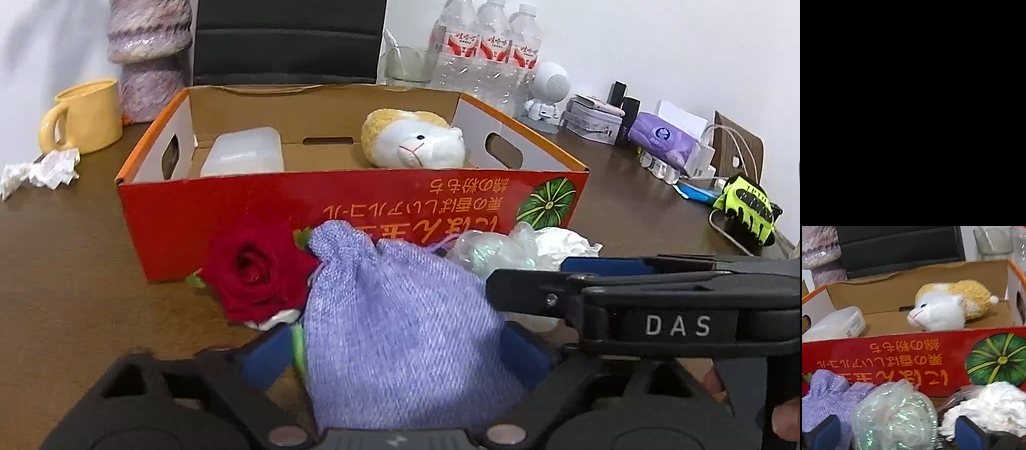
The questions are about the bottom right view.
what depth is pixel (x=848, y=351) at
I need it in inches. Approx. 8.8 in
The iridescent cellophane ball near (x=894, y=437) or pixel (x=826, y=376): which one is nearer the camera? The iridescent cellophane ball near (x=894, y=437)
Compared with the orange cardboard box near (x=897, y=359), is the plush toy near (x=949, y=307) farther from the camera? Yes
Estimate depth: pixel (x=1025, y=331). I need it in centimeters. Approx. 18.0 cm
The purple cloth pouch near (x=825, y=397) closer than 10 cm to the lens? No
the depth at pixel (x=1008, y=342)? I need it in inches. Approx. 7.4 in
